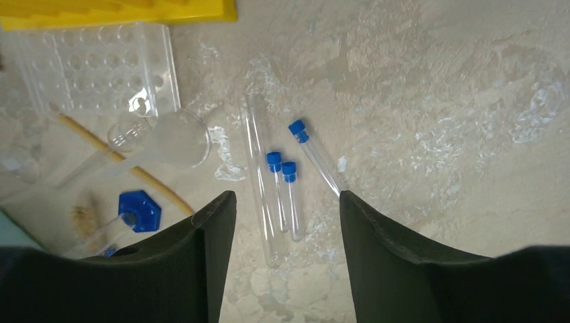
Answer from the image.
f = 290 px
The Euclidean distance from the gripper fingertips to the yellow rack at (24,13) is 31 cm.
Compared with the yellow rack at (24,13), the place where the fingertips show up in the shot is lower.
